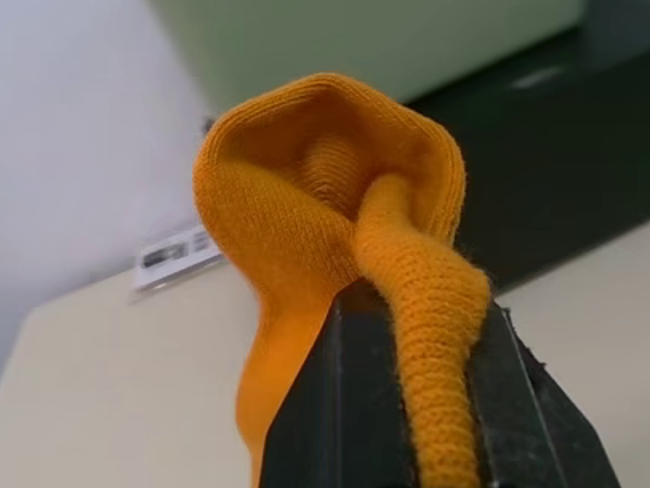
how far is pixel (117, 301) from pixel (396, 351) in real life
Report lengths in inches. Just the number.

22.8

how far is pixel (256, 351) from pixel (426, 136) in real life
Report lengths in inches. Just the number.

1.9

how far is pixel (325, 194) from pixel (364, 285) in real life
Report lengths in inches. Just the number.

1.0

